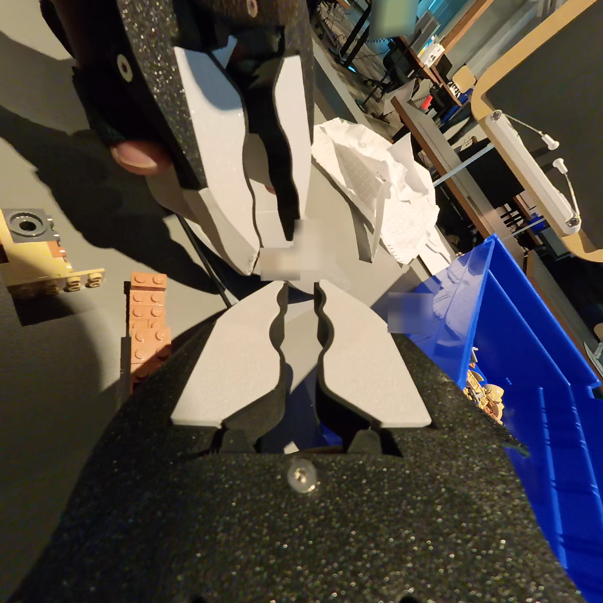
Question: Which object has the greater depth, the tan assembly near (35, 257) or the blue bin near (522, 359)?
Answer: blue bin

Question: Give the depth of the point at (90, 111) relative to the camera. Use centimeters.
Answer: 9.0

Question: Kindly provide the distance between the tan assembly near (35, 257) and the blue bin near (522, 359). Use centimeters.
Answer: 45.5

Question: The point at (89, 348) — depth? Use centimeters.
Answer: 11.9

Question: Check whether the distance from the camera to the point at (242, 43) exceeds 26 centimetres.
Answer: no

